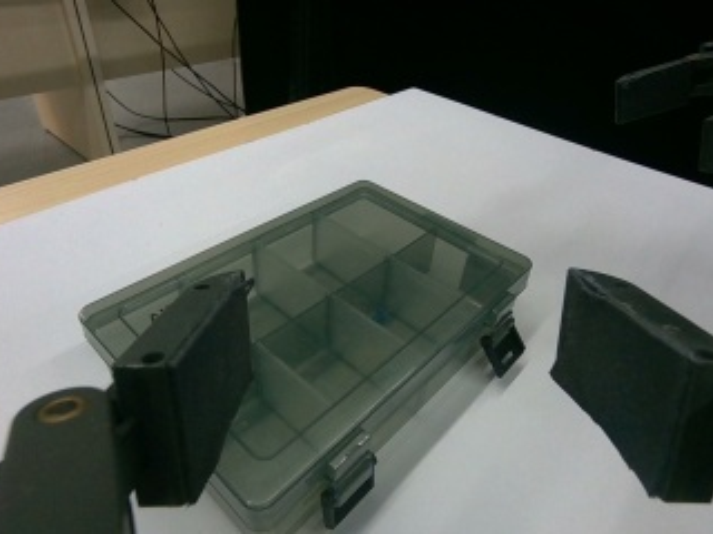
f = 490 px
Q1. When you look at this picture and think about how far things are from the camera, which would you say is nearer, the spot at (161, 486) or the box at pixel (326, 323)? Tell me briefly.
A1. I'd say the spot at (161, 486).

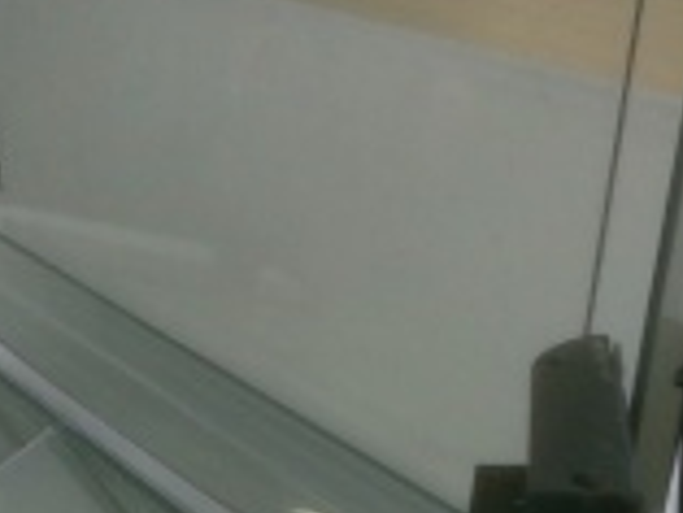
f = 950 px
Q2. When you look at this picture and think about how far things are from the camera, which would you say is nearer, the upright lid at pixel (297, 158) or the spot at (80, 28)? Tell me briefly.
A2. I'd say the upright lid at pixel (297, 158).

